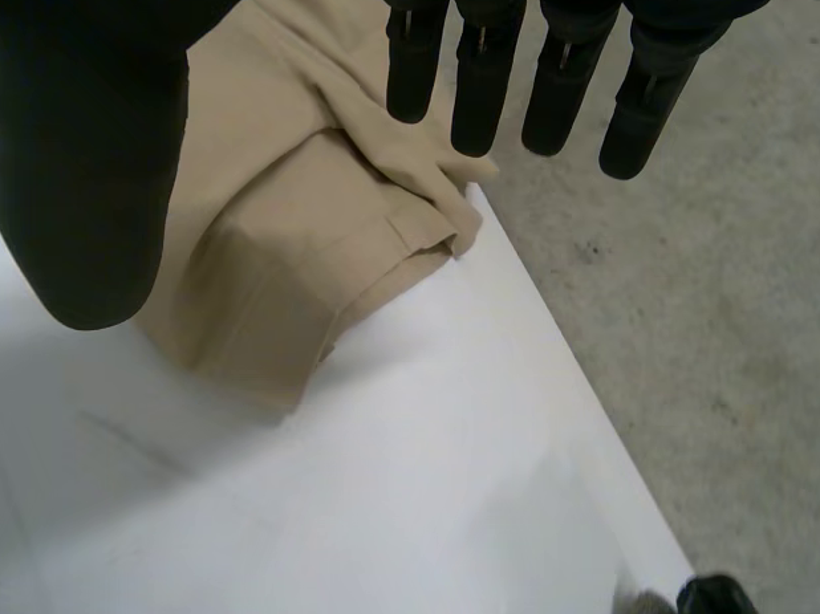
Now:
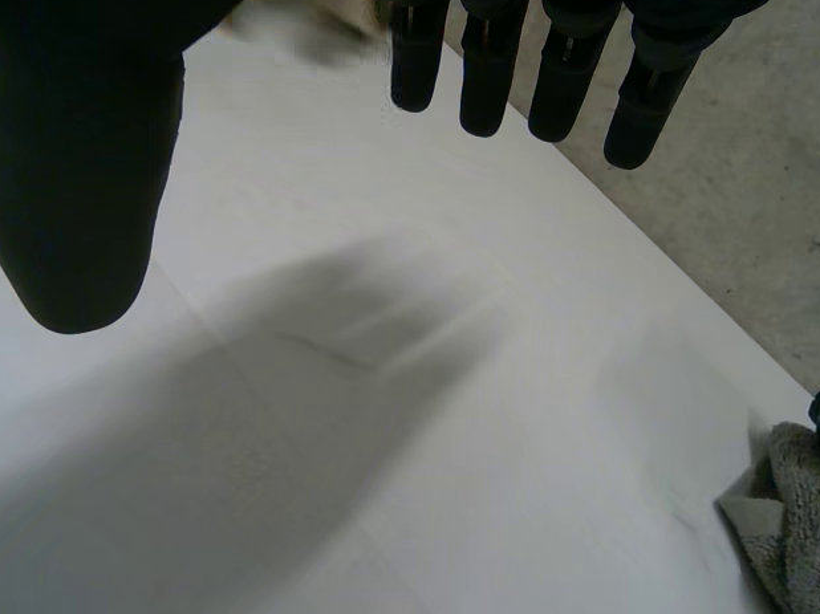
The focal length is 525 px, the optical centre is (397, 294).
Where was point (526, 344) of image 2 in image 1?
[407, 463]
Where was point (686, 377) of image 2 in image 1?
[568, 519]
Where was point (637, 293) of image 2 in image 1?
[543, 413]
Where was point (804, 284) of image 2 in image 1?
[700, 438]
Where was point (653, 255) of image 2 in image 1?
[570, 370]
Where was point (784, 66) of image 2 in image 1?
[731, 229]
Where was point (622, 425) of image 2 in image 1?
[486, 577]
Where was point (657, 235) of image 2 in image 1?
[579, 350]
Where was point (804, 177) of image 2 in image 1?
[724, 337]
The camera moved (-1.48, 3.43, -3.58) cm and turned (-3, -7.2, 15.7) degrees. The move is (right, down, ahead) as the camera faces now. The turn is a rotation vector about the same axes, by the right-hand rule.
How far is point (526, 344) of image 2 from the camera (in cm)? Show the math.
Match in image 1: (407, 463)
Lens distortion: small
Without the rotation = (407, 463) rotated by (3, 7.2, -15.7) degrees = (514, 418)
Disparity in y = 418 − 344 = 74 px
Pixels from centre = 418 − 294 = 124 px
Depth = (focal length × move down − pixels from centre × move ahead) ÷ disparity = (525 × 3.43 − 124 × (-3.58)) ÷ 74 = (1800.75 − (-443.92)) ÷ 74 = 2244.67 ÷ 74 = 30.3 cm
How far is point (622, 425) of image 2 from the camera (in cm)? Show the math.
Match in image 1: (486, 577)
Lens distortion: small
Without the rotation = (486, 577) rotated by (3, 7.2, -15.7) degrees = (623, 509)
Disparity in y = 509 − 425 = 84 px
Pixels from centre = 509 − 294 = 215 px
Depth = (focal length × move down − pixels from centre × move ahead) ÷ disparity = (525 × 3.43 − 215 × (-3.58)) ÷ 84 = (1800.75 − (-769.7)) ÷ 84 = 2570.45 ÷ 84 = 30.6 cm
